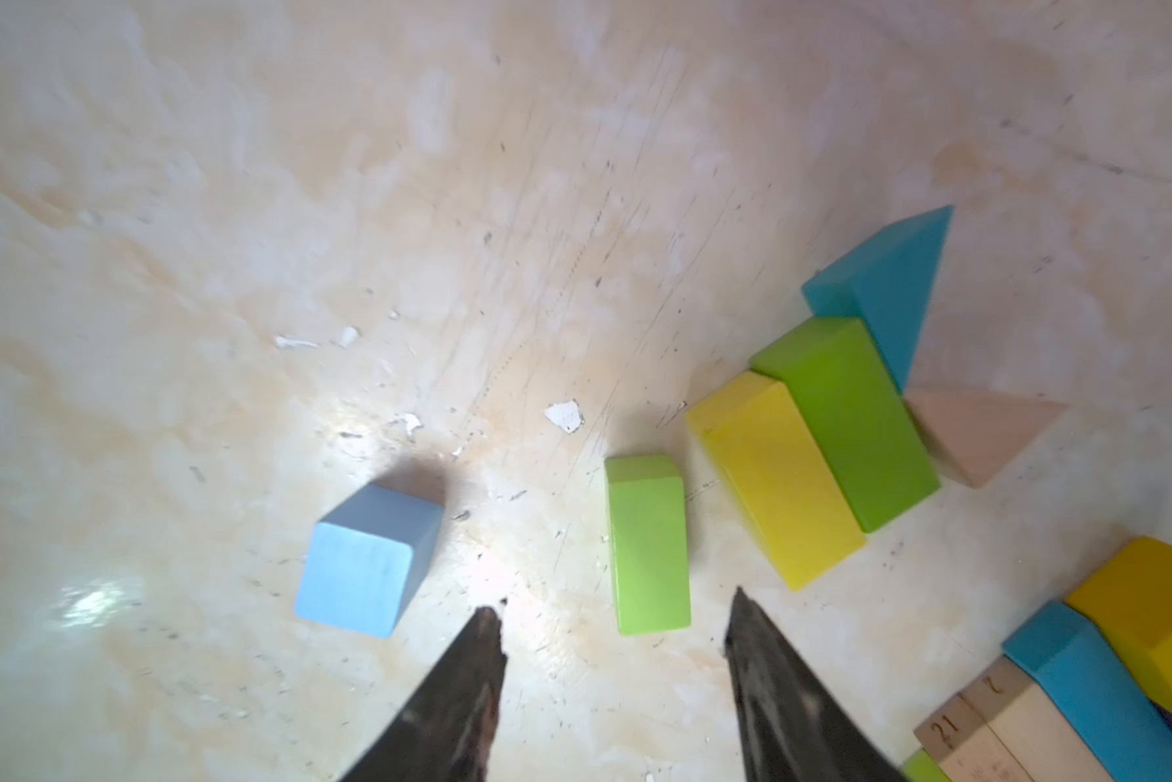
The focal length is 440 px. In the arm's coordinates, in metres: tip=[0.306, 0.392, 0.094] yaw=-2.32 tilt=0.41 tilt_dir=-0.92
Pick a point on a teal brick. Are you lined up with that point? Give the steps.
Teal brick: pixel (1090, 693)
Spot straight below the gripper: (607, 532)
Offset right in the image: about 0.192 m
Offset up in the image: about -0.070 m
Image right, in the arm's axes = (cos(yaw), sin(yaw)) = (cos(-2.32), sin(-2.32)) = (-0.681, -0.732)
Image up, in the arm's axes = (-sin(yaw), cos(yaw)) = (0.732, -0.681)
Move = offset right * image right + offset up * image up = 0.192 * (-0.681, -0.732) + (-0.070) * (0.732, -0.681) = (-0.182, -0.093) m
Target = tip + move = (0.306, 0.392) + (-0.182, -0.093) = (0.124, 0.299) m
Length of the move = sqrt((-0.182)^2 + (-0.093)^2) = 0.204 m
Lined up (within 0.02 m)? 0.204 >= 0.02, so no
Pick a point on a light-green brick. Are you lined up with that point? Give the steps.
Light-green brick: pixel (647, 542)
Spot straight below the gripper: (607, 532)
Offset right in the image: about 0.013 m
Offset up in the image: about -0.003 m
Image right, in the arm's axes = (cos(yaw), sin(yaw)) = (cos(-2.32), sin(-2.32)) = (-0.681, -0.732)
Image up, in the arm's axes = (-sin(yaw), cos(yaw)) = (0.732, -0.681)
Move = offset right * image right + offset up * image up = 0.013 * (-0.681, -0.732) + (-0.003) * (0.732, -0.681) = (-0.011, -0.007) m
Target = tip + move = (0.306, 0.392) + (-0.011, -0.007) = (0.295, 0.385) m
Length of the move = sqrt((-0.011)^2 + (-0.007)^2) = 0.013 m
Lined up (within 0.02 m)? 0.013 < 0.02, so yes
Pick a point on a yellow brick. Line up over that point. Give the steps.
Yellow brick: pixel (772, 474)
Spot straight below the gripper: (607, 532)
Offset right in the image: about 0.052 m
Offset up in the image: about 0.019 m
Image right, in the arm's axes = (cos(yaw), sin(yaw)) = (cos(-2.32), sin(-2.32)) = (-0.681, -0.732)
Image up, in the arm's axes = (-sin(yaw), cos(yaw)) = (0.732, -0.681)
Move = offset right * image right + offset up * image up = 0.052 * (-0.681, -0.732) + 0.019 * (0.732, -0.681) = (-0.022, -0.051) m
Target = tip + move = (0.306, 0.392) + (-0.022, -0.051) = (0.284, 0.341) m
Length of the move = sqrt((-0.022)^2 + (-0.051)^2) = 0.056 m
Lined up before moving (within 0.02 m)? 0.056 >= 0.02, so no
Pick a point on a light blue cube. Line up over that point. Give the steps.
Light blue cube: pixel (368, 557)
Spot straight below the gripper: (607, 532)
Offset right in the image: about -0.073 m
Offset up in the image: about -0.002 m
Image right, in the arm's axes = (cos(yaw), sin(yaw)) = (cos(-2.32), sin(-2.32)) = (-0.681, -0.732)
Image up, in the arm's axes = (-sin(yaw), cos(yaw)) = (0.732, -0.681)
Move = offset right * image right + offset up * image up = -0.073 * (-0.681, -0.732) + (-0.002) * (0.732, -0.681) = (0.048, 0.055) m
Target = tip + move = (0.306, 0.392) + (0.048, 0.055) = (0.354, 0.447) m
Length of the move = sqrt(0.048^2 + 0.055^2) = 0.073 m
Lined up before moving (within 0.02 m)? 0.073 >= 0.02, so no
